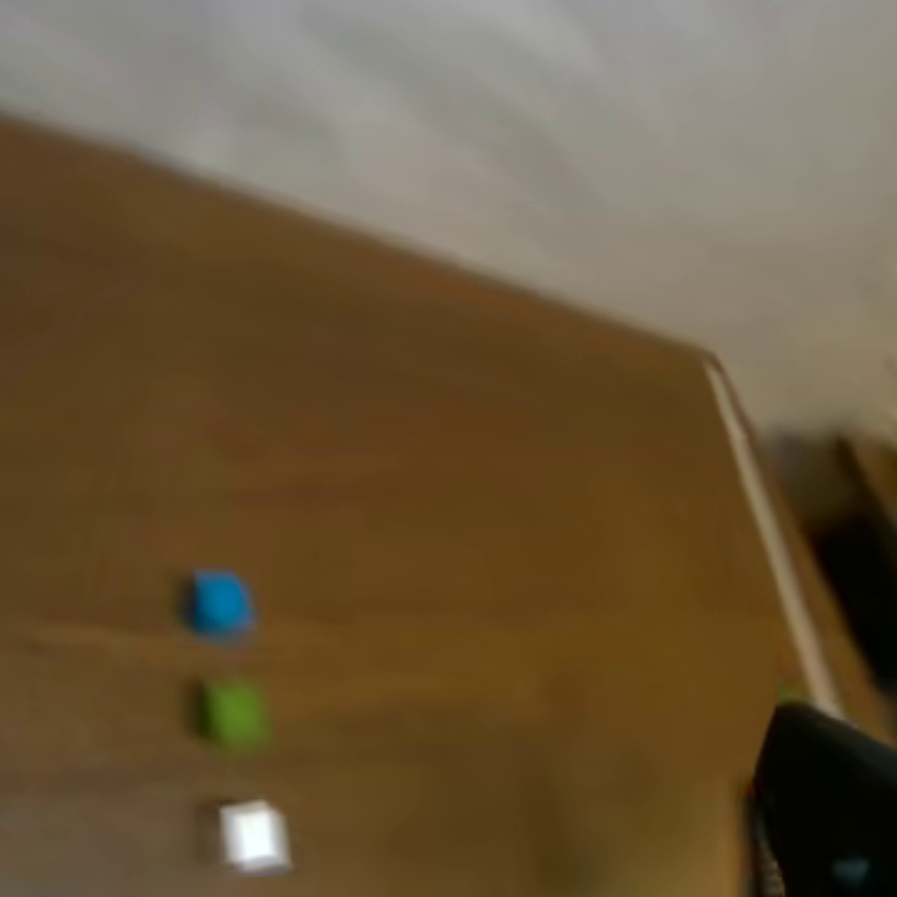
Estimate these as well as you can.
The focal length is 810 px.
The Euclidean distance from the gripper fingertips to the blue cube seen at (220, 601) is 37 cm.
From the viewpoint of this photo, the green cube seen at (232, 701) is 43 cm away.
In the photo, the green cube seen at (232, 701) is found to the left of the gripper.
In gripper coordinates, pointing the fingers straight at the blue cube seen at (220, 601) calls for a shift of 9 cm to the left and 20 cm down.
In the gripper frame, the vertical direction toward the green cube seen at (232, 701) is down.
